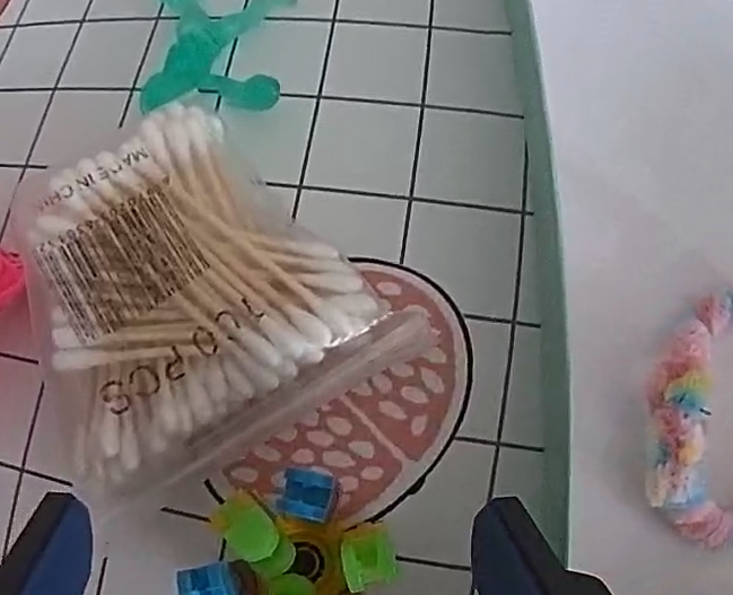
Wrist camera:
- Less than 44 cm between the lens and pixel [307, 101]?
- yes
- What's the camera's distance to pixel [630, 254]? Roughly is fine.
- The depth is 17 cm.
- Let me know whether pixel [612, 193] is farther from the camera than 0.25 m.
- no
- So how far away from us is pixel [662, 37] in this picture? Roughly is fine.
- Roughly 19 cm from the viewpoint.
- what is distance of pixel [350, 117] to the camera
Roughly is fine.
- Depth: 19 cm.
